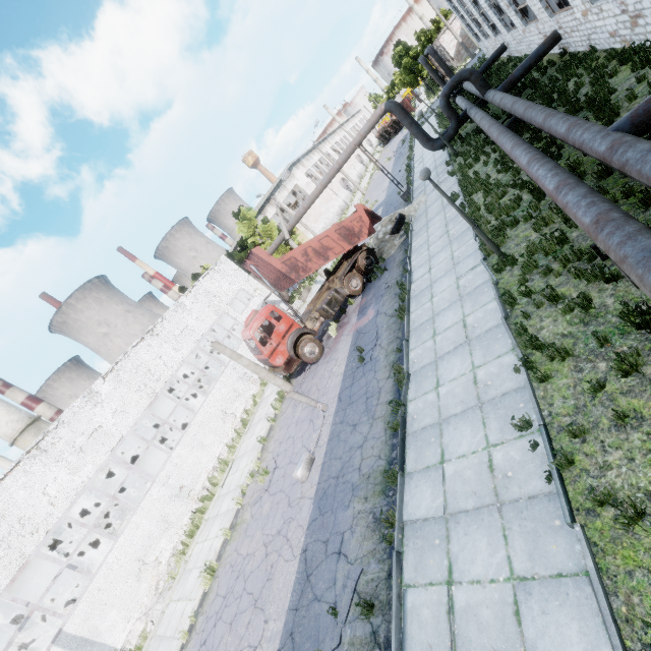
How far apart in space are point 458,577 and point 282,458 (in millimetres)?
8656

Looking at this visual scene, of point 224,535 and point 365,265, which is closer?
point 224,535

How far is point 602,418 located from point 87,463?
61.0 feet

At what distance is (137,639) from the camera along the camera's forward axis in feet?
42.3

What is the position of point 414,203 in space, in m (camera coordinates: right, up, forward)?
(5.57, 7.61, 20.38)

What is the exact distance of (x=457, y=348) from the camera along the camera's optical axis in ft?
27.6

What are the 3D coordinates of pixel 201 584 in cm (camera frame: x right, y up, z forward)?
(-414, -866, 1089)

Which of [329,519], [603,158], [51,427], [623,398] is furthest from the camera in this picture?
[51,427]

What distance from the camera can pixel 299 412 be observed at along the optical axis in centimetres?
1420

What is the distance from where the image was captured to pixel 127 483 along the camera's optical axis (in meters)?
30.3

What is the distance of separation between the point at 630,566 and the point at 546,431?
185cm

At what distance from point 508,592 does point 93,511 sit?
113ft

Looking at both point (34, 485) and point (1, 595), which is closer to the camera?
point (1, 595)

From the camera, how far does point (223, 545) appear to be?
1203cm

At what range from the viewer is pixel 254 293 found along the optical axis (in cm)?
2770

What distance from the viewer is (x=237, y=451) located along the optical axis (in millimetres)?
17594

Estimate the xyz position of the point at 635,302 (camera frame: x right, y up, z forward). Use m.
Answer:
(5.20, 0.38, 5.46)

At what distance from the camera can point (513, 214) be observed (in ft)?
34.0

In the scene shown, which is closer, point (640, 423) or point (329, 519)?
point (640, 423)

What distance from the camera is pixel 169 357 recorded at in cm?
1991

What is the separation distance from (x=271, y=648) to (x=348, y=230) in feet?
52.6

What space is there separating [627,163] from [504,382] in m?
4.54

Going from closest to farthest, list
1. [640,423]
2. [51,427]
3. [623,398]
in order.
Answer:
[640,423] < [623,398] < [51,427]
